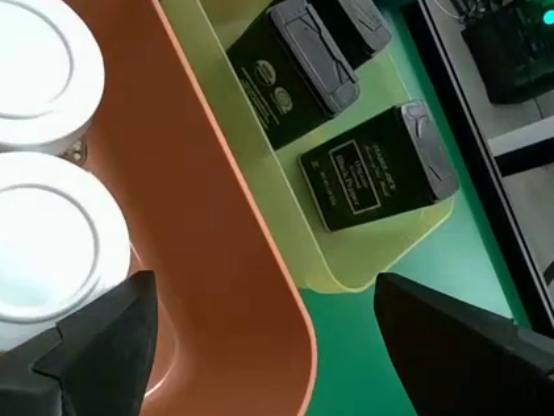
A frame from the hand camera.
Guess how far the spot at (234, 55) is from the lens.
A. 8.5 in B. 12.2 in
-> A. 8.5 in
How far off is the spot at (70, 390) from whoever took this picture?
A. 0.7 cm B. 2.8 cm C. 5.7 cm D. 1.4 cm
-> C. 5.7 cm
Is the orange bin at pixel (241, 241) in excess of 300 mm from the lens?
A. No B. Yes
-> A. No
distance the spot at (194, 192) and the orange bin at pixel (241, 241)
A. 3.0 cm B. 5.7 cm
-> A. 3.0 cm
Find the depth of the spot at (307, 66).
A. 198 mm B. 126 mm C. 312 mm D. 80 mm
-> A. 198 mm
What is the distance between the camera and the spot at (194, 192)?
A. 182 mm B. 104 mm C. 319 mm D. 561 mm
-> A. 182 mm
